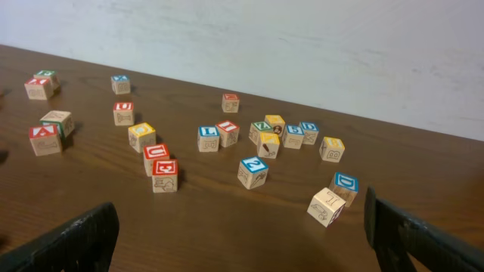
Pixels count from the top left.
Input: If a plate must go to the right of both the cube near (141, 133) and the pale block near (331, 148) in the image, which one must it go beside, the pale block near (331, 148) or the cube near (141, 133)?
Output: the pale block
Input: When the wrist drifts right in the image from above the cube near (141, 133), is it going away from or toward the pale block near (331, 148)?
Output: toward
